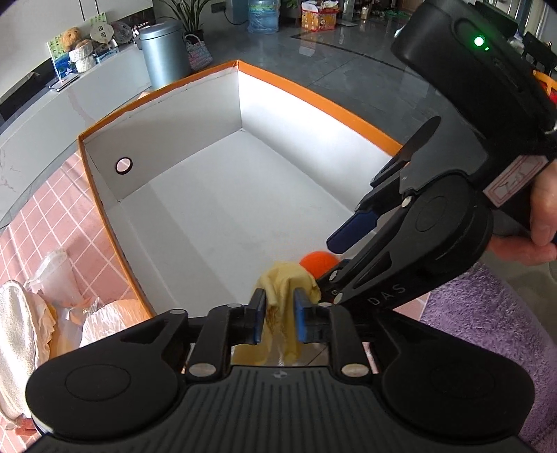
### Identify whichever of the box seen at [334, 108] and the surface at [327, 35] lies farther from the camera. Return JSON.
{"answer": "surface at [327, 35]"}

